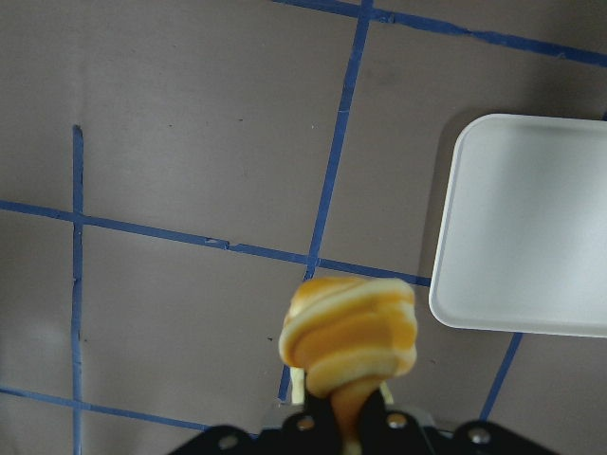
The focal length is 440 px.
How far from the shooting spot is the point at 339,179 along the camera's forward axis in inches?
16.87

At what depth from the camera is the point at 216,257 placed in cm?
46.2

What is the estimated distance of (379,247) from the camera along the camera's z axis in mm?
451

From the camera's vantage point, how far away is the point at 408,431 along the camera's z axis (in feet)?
0.358

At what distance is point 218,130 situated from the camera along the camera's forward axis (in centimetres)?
41.7

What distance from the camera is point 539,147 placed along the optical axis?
0.408 metres

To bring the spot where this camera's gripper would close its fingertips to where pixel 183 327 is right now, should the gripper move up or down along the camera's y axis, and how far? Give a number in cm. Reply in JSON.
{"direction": "down", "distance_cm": 5.4}

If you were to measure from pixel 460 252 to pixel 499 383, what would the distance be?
174 millimetres

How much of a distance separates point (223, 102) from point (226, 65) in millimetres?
32

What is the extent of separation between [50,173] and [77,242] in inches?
2.93

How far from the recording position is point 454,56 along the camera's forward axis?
38.6cm

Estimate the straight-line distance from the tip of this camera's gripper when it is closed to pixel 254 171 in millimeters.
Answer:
298

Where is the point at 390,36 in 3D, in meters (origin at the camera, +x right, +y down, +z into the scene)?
(0.074, -0.166, 0.383)

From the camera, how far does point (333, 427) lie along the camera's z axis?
11.2 cm

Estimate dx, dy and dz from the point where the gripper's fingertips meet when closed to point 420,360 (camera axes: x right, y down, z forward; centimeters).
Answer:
(11.7, 9.1, 33.4)

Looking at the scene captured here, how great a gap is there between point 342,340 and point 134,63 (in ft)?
1.200

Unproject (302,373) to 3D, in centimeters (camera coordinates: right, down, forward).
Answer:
(-0.1, 4.6, 14.1)

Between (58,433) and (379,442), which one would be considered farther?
(58,433)

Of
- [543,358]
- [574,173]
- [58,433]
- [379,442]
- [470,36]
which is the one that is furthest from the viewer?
[58,433]

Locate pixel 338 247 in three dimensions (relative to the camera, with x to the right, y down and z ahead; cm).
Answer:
(3.4, 2.1, 45.3)

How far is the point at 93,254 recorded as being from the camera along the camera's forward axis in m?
0.467

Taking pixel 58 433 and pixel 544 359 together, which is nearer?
pixel 544 359

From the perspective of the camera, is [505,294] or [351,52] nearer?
[351,52]

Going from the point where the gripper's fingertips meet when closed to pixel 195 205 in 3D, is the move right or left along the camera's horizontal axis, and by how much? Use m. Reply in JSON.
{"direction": "left", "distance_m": 0.122}

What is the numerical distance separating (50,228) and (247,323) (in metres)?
0.229

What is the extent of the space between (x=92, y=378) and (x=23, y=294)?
0.126 meters

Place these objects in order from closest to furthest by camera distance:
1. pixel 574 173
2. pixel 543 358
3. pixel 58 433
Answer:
pixel 574 173
pixel 543 358
pixel 58 433
